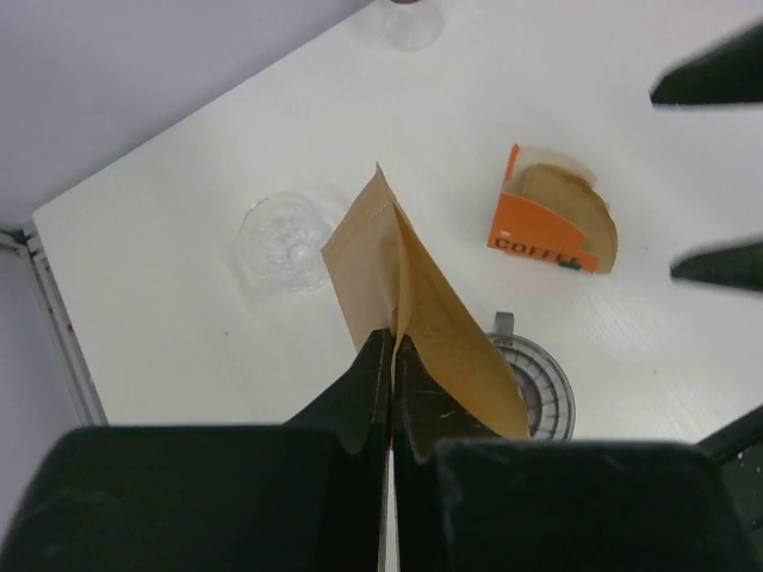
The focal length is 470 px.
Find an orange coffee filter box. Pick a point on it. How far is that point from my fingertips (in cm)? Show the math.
Where the fingertips would meet: at (390, 346), depth: about 14.9 cm
Orange coffee filter box: at (552, 217), depth: about 45.2 cm
Ahead = object depth - fingertip depth = 45.2 - 14.9 = 30.3 cm
Right of the fingertips: about 15.9 cm
Down from the fingertips: about -8.7 cm
Total distance = sqrt(ahead^2 + right^2 + down^2) = sqrt(30.3^2 + 15.9^2 + (-8.7)^2) = 35.3 cm
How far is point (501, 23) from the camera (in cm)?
63.6
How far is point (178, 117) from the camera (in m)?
0.683
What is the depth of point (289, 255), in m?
0.602
